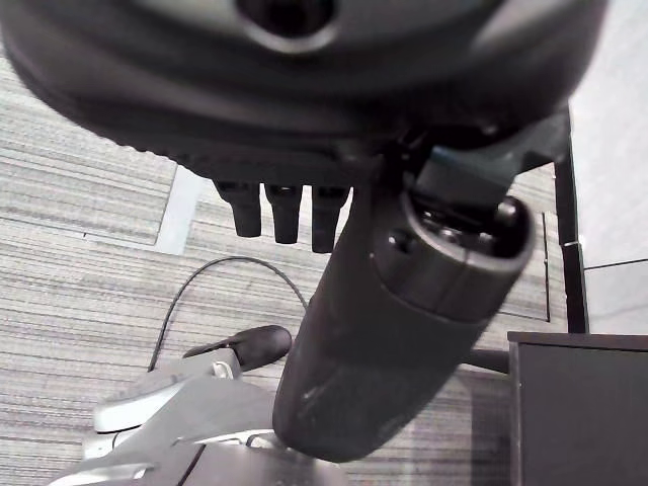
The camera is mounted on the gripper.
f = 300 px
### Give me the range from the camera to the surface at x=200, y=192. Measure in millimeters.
About 614 millimeters from the camera.

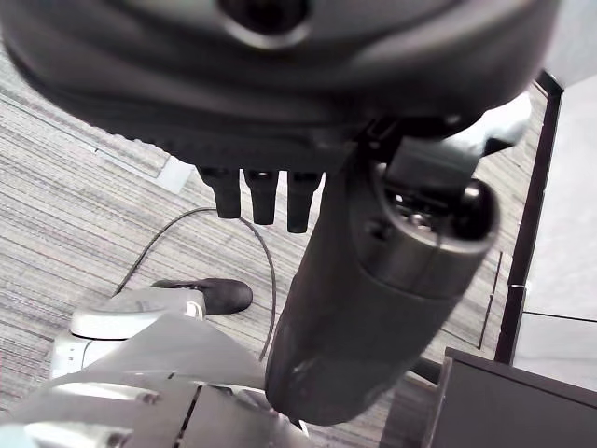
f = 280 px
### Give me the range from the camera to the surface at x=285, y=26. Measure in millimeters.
About 36 millimeters from the camera.

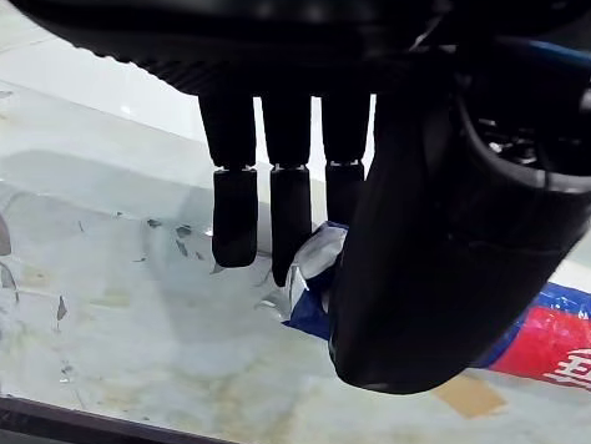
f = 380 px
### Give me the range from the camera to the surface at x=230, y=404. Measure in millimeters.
About 198 millimeters from the camera.

